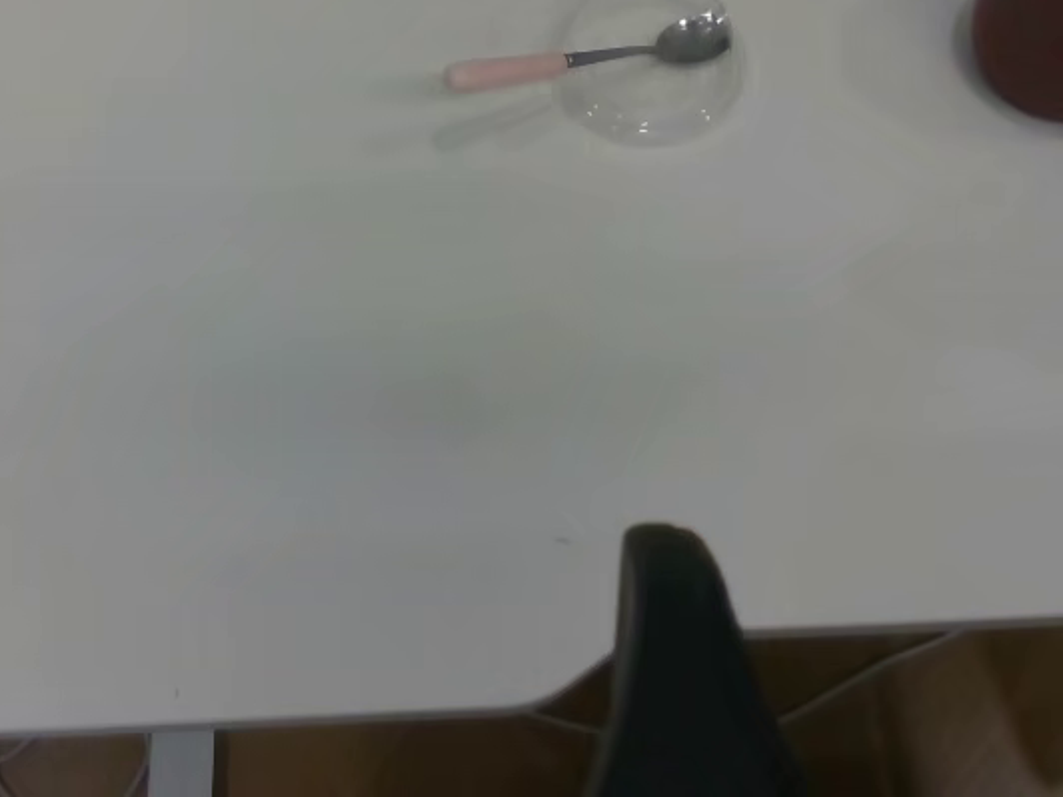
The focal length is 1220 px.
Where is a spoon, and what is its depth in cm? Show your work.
Pixel: (696, 38)
Edges: (450, 88), (730, 32)
Size in pixels = sqrt((730 - 450)**2 + (88 - 32)**2) = 286 px
Real size ~ 13.1 cm
Distance = focal length * real size / size in pixels = 1220 * 13.1 / 286 = 55.9 cm
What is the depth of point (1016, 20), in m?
0.518
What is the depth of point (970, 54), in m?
0.564
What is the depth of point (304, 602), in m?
0.464
